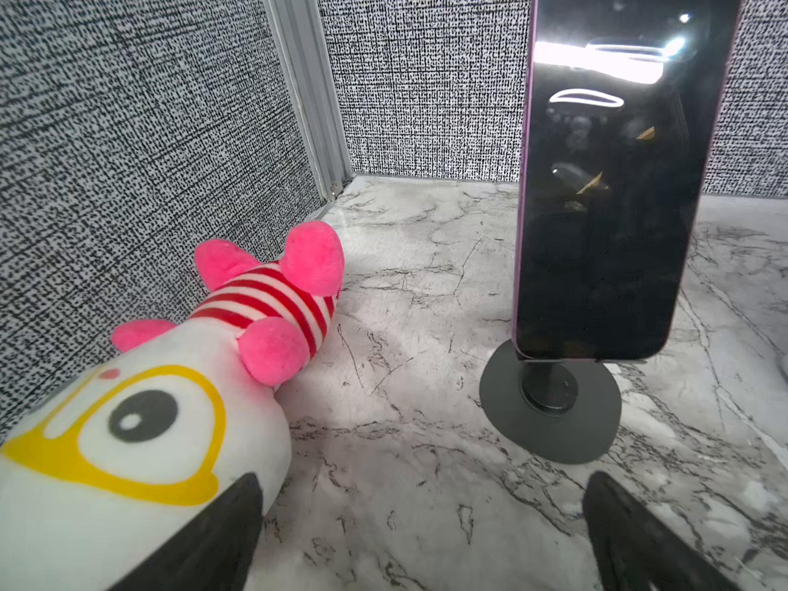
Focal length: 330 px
If the dark phone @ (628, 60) tows the plush toy behind it, which way is the pair heading in the image, left or right?
Right
To crop this photo so the dark phone is cut out but the plush toy stays in, which side should be trimmed: left or right?
Right
If a horizontal line sweeps up the photo from its bottom edge, which would it touch first, the plush toy or the dark phone?
The plush toy
